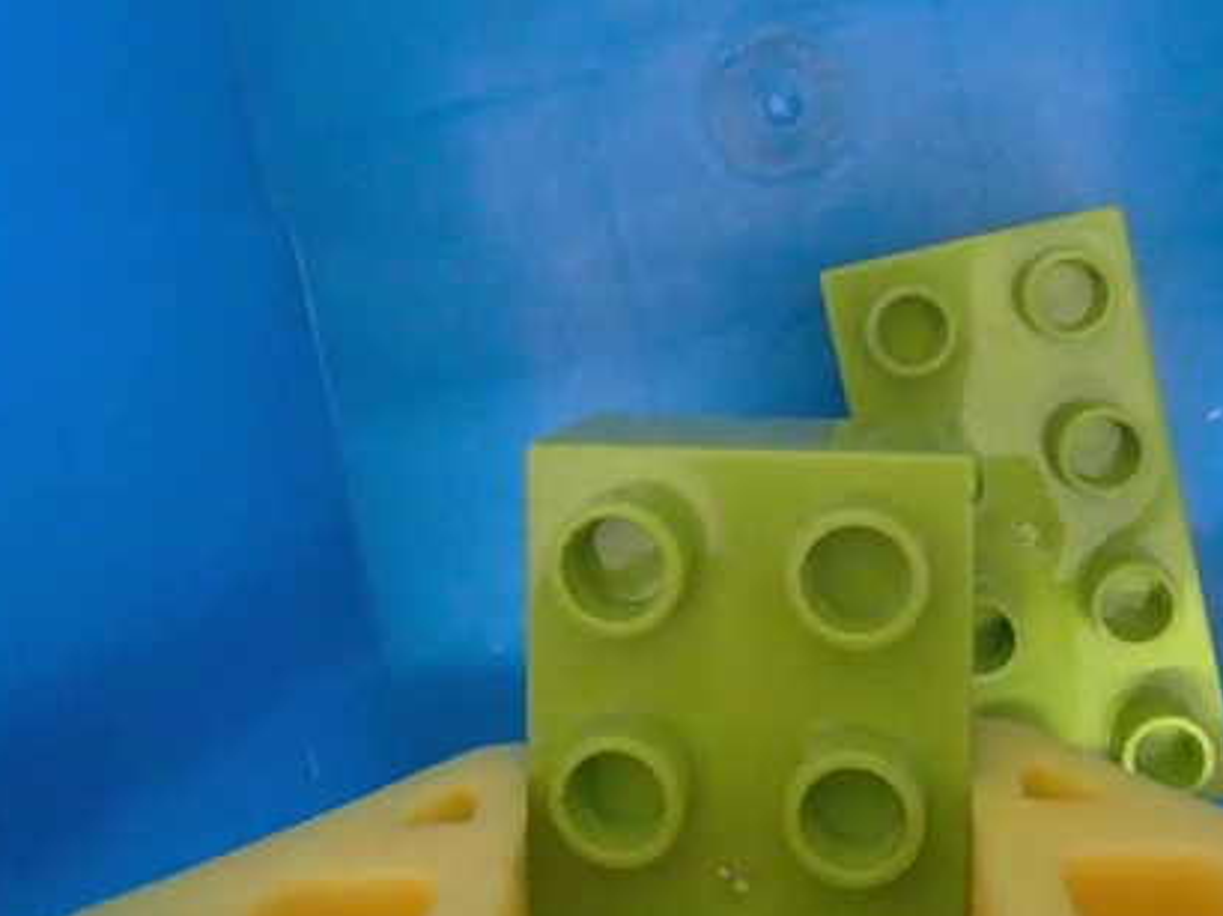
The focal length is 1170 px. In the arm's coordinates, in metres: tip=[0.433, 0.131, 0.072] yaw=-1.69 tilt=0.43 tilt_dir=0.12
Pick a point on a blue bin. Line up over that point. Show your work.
Blue bin: pixel (669, 25)
Spot straight below the gripper: (742, 797)
Offset right in the picture ≈ -0.012 m
Offset up in the picture ≈ 0.073 m
Picture right, in the arm's axes = (cos(yaw), sin(yaw)) = (cos(-1.69), sin(-1.69)) = (-0.119, -0.993)
Picture up, in the arm's axes = (-sin(yaw), cos(yaw)) = (0.993, -0.119)
Move = offset right × picture right + offset up × picture up = -0.012 × (-0.119, -0.993) + 0.073 × (0.993, -0.119) = (0.074, 0.003) m
Goal = tip + move = (0.433, 0.131) + (0.074, 0.003) = (0.507, 0.134) m
Distance to move = √(0.074² + 0.003²) = 0.074 m
Lined up to begin with (within 0.02 m)? 0.074 ≥ 0.02, so no
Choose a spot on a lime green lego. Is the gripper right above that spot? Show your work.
Lime green lego: pixel (750, 741)
Spot straight below the gripper: (742, 797)
Offset right in the picture ≈ 0.002 m
Offset up in the picture ≈ 0.009 m
Picture right, in the arm's axes = (cos(yaw), sin(yaw)) = (cos(-1.69), sin(-1.69)) = (-0.119, -0.993)
Picture up, in the arm's axes = (-sin(yaw), cos(yaw)) = (0.993, -0.119)
Move = offset right × picture right + offset up × picture up = 0.002 × (-0.119, -0.993) + 0.009 × (0.993, -0.119) = (0.009, -0.003) m
Goal = tip + move = (0.433, 0.131) + (0.009, -0.003) = (0.442, 0.128) m
Distance to move = √(0.009² + (-0.003)²) = 0.009 m
Lined up (within 0.02 m)? 0.009 < 0.02, so yes
